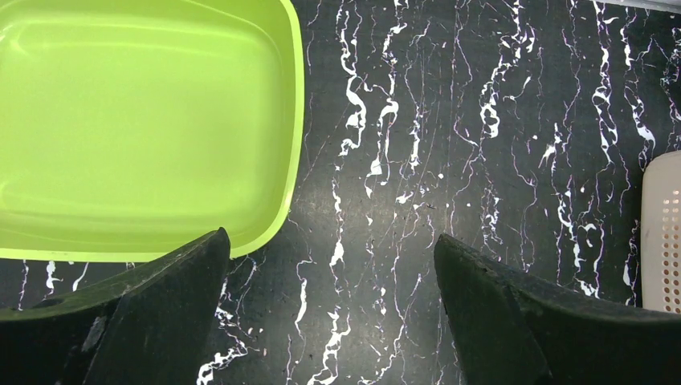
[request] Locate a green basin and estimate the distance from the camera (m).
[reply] 145,120, 0.38 m
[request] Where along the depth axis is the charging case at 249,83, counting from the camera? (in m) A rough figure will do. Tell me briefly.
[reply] I don't see the charging case anywhere in the frame.
